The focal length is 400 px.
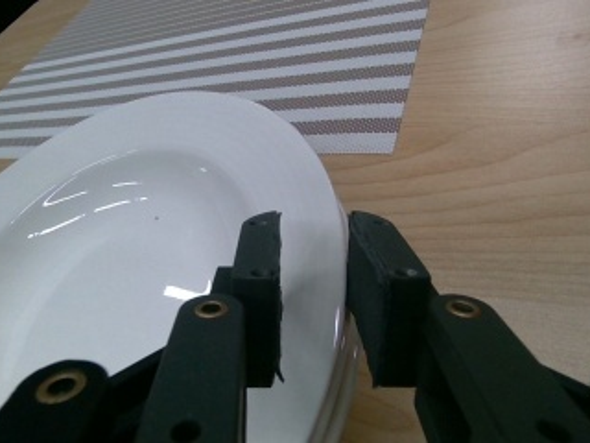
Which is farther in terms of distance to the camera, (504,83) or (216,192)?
(504,83)

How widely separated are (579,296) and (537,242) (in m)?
0.02

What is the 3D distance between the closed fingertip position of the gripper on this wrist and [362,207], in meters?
0.08

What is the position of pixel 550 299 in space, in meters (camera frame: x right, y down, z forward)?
(0.088, 0.027, 0.140)

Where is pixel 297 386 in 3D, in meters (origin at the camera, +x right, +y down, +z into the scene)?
(0.001, 0.035, 0.085)

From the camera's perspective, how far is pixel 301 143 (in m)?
0.13

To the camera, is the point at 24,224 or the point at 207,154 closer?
the point at 207,154

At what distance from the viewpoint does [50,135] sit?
13.40 inches

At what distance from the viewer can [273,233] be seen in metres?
0.09

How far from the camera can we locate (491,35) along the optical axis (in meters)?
0.23

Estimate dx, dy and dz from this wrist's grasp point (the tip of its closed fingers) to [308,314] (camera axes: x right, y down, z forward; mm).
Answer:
(-2, 13, -21)

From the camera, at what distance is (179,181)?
0.583ft

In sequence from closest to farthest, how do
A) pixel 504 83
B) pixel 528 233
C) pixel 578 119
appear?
pixel 528 233
pixel 578 119
pixel 504 83

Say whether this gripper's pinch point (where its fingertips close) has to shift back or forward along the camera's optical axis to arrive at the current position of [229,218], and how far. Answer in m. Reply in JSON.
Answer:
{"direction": "forward", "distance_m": 0.049}

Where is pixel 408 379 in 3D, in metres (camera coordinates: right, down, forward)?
(0.022, 0.031, 0.078)

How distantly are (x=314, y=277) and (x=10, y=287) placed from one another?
166mm

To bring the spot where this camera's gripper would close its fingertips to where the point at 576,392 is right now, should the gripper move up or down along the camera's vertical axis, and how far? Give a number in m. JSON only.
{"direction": "down", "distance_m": 0.018}

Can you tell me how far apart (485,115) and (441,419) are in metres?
0.17

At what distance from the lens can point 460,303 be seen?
75mm

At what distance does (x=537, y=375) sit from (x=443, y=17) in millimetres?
251

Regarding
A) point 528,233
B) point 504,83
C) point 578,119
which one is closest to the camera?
point 528,233

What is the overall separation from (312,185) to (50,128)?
33.0cm

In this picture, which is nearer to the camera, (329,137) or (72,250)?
(72,250)

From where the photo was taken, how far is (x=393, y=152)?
0.660ft

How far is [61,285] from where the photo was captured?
0.606 ft

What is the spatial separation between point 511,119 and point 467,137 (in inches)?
0.85

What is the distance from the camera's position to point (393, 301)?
0.246 feet
